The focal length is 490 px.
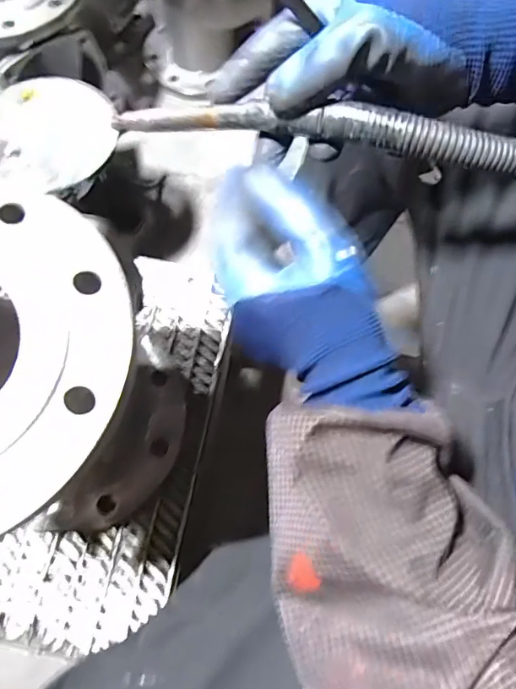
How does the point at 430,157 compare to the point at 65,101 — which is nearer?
the point at 430,157

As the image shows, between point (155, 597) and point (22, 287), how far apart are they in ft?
1.039

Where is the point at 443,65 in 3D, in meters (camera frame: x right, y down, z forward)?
(0.099, -0.148, 0.254)

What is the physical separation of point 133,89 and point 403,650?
960 millimetres

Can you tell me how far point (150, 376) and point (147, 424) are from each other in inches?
1.98

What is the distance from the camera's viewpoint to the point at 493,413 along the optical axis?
0.325 m

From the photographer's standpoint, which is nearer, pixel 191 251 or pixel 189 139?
pixel 191 251

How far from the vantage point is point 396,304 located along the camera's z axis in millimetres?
798

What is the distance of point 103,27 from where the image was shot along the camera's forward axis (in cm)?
89.6

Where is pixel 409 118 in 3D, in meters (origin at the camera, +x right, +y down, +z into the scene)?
(0.084, -0.125, 0.266)

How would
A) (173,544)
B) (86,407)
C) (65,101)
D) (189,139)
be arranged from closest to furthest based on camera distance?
(86,407) → (173,544) → (65,101) → (189,139)

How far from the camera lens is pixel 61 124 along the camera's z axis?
0.576 meters

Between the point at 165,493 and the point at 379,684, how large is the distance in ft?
0.986

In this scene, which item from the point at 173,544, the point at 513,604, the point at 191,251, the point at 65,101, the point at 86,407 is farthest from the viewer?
the point at 191,251

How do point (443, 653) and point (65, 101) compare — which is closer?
point (443, 653)

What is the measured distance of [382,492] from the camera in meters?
0.241

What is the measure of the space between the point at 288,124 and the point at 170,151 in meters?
0.697

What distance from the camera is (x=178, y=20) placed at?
82.7 centimetres

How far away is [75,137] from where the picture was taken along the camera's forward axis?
0.572m

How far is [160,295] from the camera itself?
0.551m

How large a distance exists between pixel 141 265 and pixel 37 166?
16.0cm

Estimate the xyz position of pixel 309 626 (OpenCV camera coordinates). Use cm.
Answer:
(2.7, 14.4, 25.3)

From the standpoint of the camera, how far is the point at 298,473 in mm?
243
